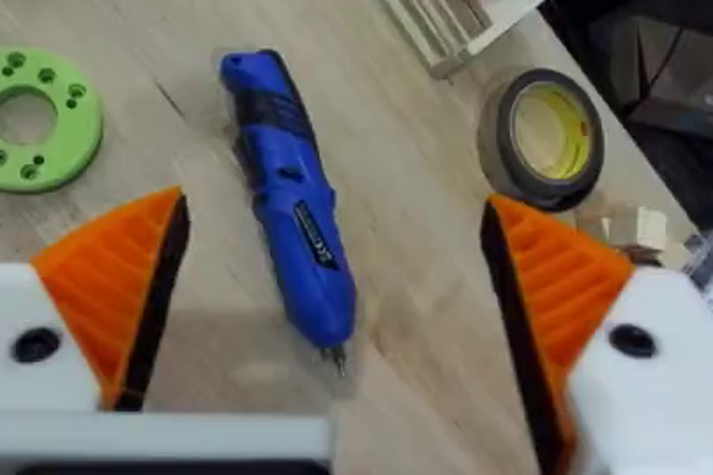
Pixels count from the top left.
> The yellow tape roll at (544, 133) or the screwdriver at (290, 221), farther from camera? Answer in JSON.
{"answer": "yellow tape roll"}
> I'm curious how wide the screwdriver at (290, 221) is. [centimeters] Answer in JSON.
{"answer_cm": 5}
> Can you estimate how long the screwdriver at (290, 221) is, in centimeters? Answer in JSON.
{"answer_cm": 22}
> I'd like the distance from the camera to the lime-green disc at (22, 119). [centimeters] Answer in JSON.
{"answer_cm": 40}
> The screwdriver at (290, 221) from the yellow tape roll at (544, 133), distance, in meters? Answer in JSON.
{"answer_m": 0.26}
